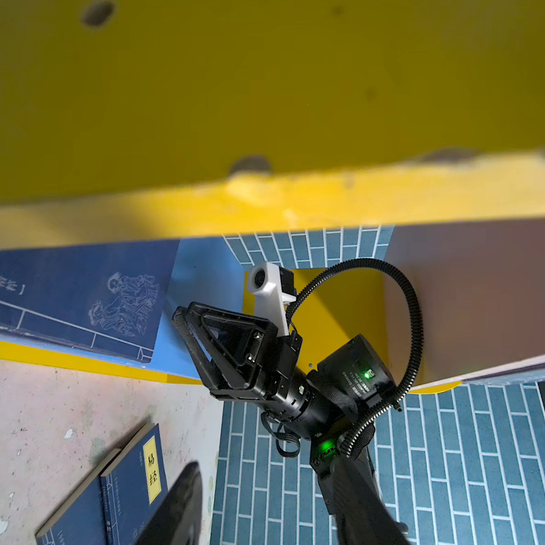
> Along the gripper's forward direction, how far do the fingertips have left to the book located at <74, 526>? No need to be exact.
0.15 metres.
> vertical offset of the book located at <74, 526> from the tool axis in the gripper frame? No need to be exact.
0.30 metres down.
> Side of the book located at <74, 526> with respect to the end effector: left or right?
Left.
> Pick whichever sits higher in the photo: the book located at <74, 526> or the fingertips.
The fingertips.
